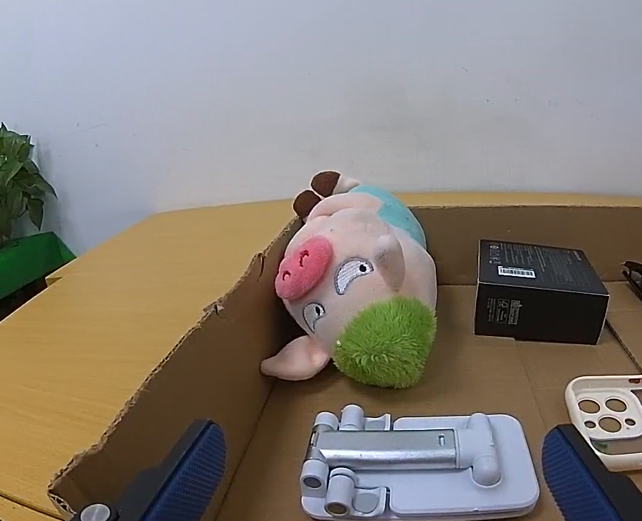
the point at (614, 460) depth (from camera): 6 in.
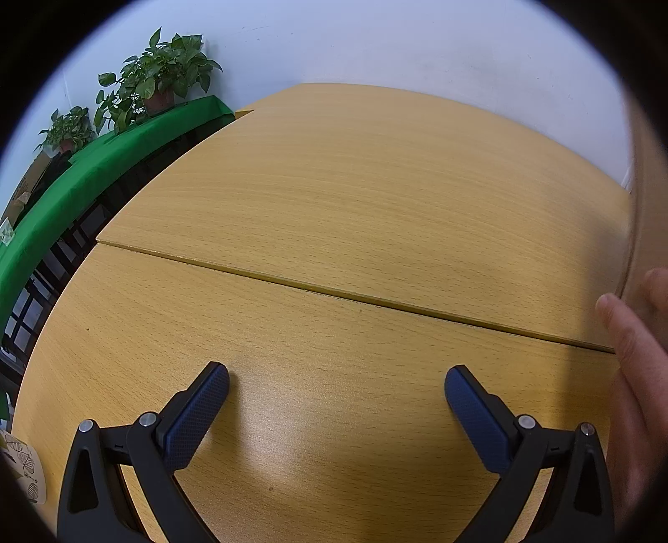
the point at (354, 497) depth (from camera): 3 in.
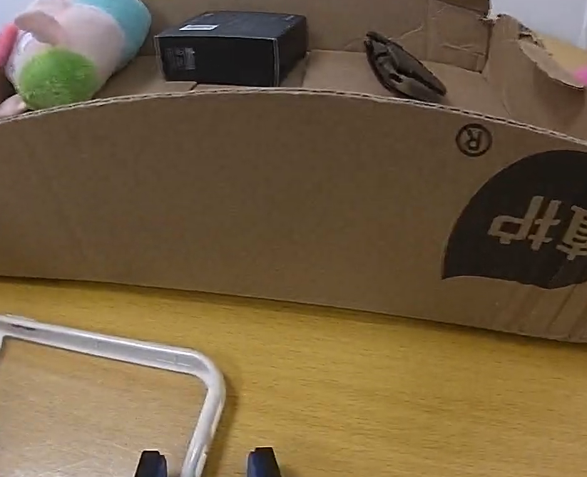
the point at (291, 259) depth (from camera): 6 in.
